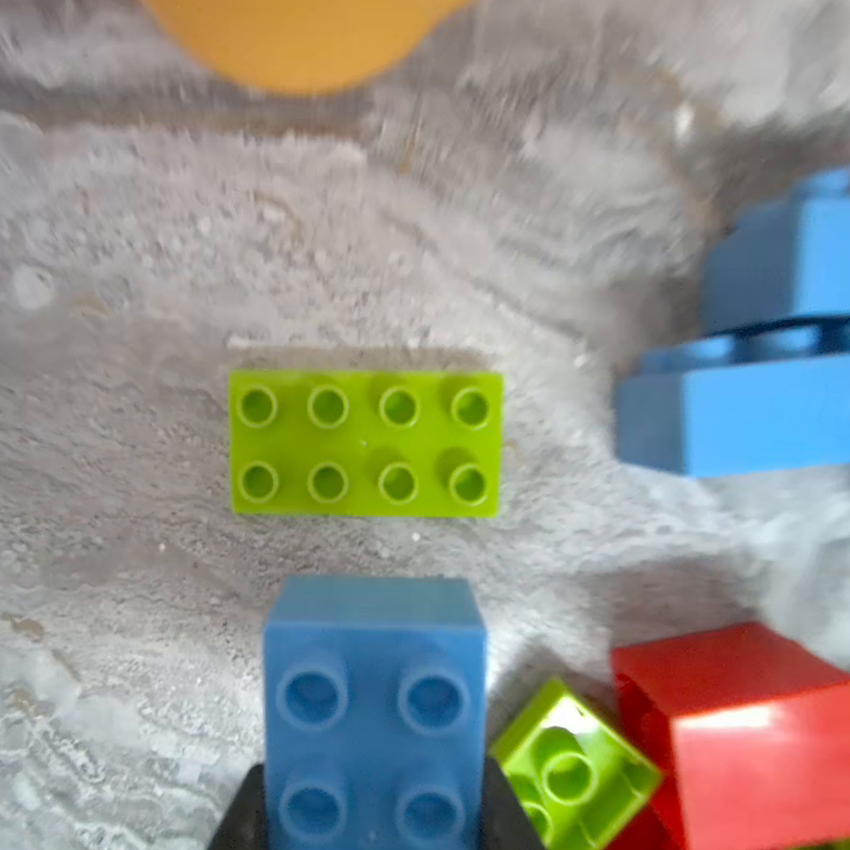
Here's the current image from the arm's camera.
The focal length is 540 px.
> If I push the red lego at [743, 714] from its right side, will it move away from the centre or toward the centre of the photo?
Toward the centre.
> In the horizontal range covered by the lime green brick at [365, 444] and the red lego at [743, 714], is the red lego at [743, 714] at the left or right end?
Right.
